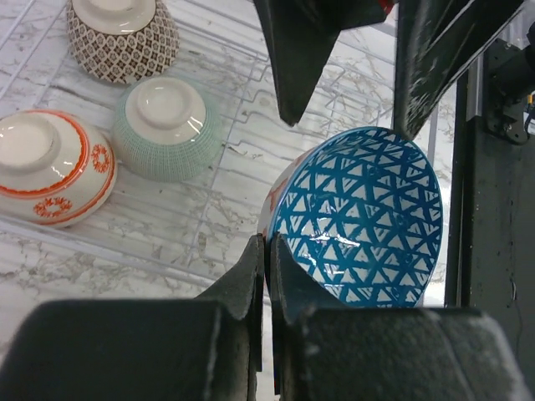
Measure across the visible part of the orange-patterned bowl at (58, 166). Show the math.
Real span ≈ 10.1 cm
Edge pixels: (58, 111), (58, 226)
Span in pixels = 226 - 111 = 115 px
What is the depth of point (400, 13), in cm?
13.4
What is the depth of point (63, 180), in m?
0.266
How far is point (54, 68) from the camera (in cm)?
35.5
